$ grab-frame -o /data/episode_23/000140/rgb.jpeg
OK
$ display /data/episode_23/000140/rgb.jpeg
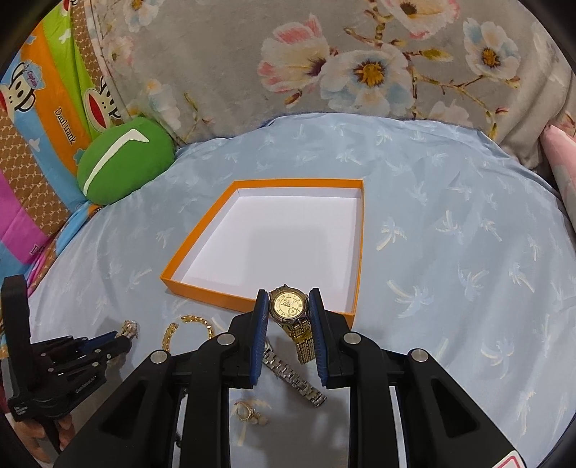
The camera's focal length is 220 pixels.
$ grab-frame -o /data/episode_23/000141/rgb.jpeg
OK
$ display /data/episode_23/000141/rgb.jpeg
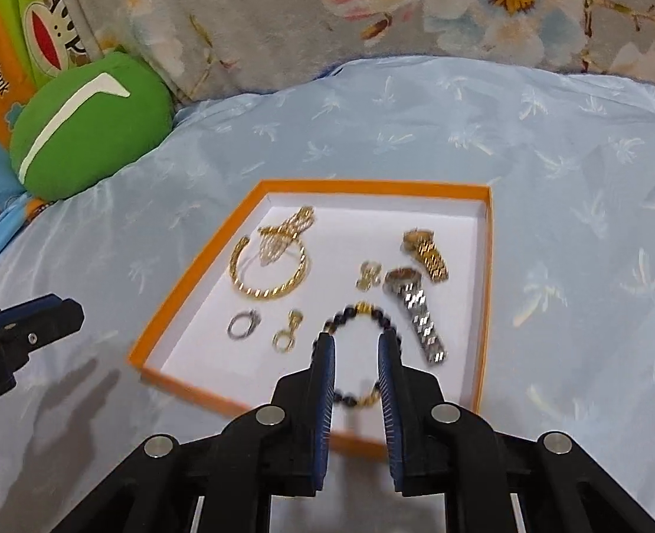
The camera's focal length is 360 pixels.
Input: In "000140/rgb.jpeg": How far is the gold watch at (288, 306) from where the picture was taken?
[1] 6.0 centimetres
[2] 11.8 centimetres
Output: 2
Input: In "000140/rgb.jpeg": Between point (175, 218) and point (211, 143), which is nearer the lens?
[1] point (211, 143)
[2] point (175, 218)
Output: 2
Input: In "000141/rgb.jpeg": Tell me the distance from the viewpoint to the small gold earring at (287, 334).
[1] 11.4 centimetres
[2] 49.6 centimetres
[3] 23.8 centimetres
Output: 3
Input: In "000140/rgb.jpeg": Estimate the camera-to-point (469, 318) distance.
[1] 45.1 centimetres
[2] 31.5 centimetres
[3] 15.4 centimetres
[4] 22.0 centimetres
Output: 3
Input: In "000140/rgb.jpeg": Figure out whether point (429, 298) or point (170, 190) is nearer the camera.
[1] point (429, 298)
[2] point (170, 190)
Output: 1
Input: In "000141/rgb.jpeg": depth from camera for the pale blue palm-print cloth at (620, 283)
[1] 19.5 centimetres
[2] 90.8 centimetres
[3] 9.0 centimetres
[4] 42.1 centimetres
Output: 1
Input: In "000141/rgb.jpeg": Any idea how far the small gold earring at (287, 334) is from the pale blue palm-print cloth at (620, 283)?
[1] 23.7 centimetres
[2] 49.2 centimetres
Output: 1
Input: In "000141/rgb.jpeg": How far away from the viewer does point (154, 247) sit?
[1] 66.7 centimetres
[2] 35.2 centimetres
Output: 2
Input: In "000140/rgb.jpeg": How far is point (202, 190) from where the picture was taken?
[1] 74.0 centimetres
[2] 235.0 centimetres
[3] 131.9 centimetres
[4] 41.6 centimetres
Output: 4
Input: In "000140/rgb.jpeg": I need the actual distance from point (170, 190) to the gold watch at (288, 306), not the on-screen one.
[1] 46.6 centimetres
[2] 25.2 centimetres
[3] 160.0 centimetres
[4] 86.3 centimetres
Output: 1
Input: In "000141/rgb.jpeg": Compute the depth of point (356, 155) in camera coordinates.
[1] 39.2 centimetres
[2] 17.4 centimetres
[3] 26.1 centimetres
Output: 1
